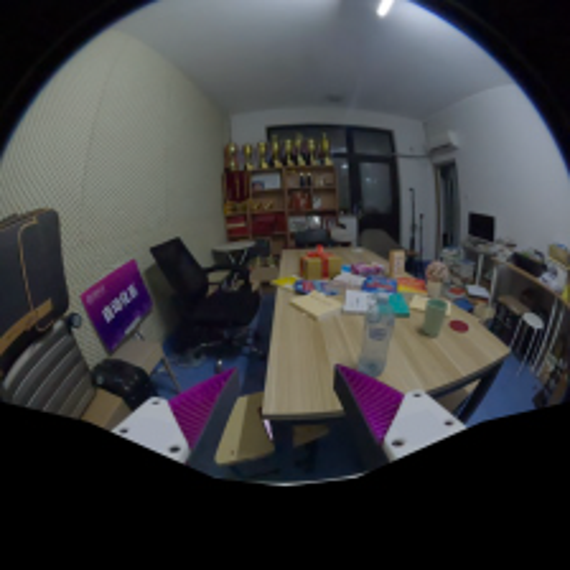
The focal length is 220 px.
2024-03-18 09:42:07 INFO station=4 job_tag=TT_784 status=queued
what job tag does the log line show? the job tag in the log line is TT_784.
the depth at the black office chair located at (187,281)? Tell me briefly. Around 1.60 metres.
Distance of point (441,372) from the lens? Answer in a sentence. It's 0.45 metres away.
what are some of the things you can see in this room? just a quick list wooden table, office chair, trophies, bookcase, purple sign, monitor, white stool
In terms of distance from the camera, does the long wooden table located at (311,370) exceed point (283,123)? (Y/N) N
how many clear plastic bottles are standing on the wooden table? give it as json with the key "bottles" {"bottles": 1}
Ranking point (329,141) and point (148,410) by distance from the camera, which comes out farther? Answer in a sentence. Point (329,141) is further.
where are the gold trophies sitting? they're lined up on top of the wooden bookcase at the back of the room.
